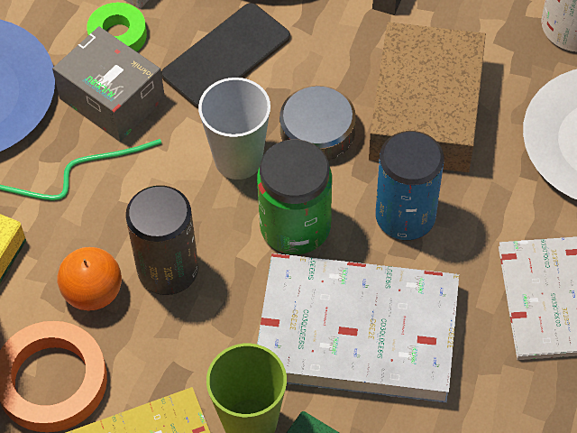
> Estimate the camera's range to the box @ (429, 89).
166 centimetres
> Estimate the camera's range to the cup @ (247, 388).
151 centimetres
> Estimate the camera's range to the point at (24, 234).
163 centimetres
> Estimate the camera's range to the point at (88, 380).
152 centimetres
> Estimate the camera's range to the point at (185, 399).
152 centimetres
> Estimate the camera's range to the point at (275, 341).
153 centimetres
